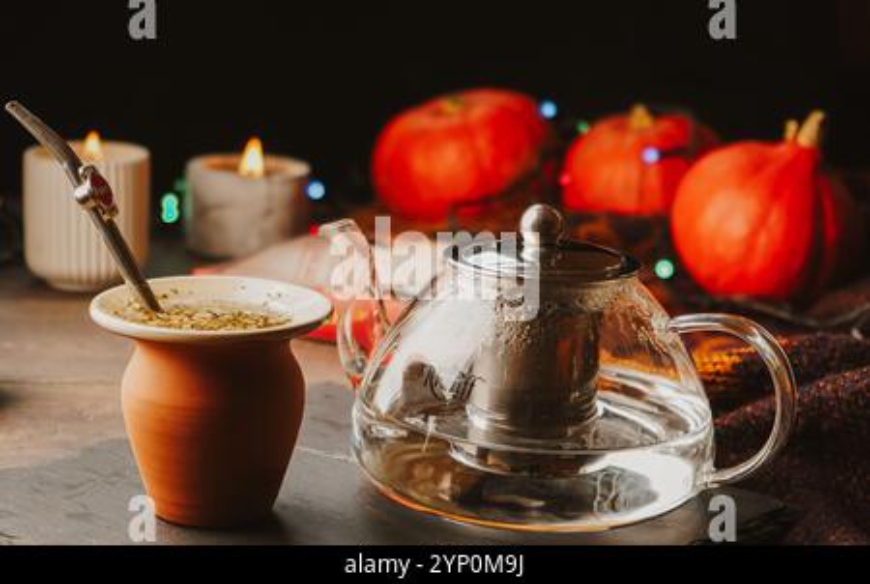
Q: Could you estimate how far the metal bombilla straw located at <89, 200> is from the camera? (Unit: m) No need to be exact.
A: It's roughly 0.95 m from the lens.
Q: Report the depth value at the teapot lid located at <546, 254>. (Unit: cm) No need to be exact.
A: Around 99 cm.
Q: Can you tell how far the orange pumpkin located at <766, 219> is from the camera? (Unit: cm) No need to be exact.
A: I'd estimate 147 cm.
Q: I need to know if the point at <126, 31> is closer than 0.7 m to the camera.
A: no
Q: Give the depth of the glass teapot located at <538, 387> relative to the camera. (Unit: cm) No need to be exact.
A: The camera is 98 cm from the glass teapot located at <538, 387>.
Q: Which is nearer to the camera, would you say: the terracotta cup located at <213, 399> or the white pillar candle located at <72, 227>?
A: the terracotta cup
